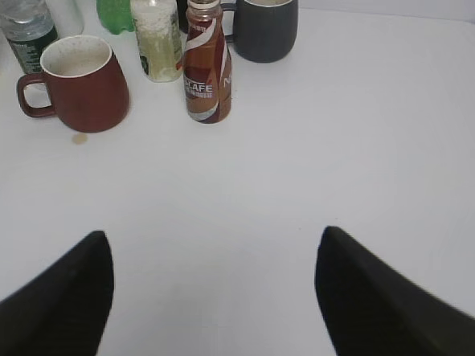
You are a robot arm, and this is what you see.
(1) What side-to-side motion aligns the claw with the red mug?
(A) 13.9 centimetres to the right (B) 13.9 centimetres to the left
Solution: B
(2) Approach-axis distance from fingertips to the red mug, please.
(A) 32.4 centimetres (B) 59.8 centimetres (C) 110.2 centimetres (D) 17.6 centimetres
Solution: A
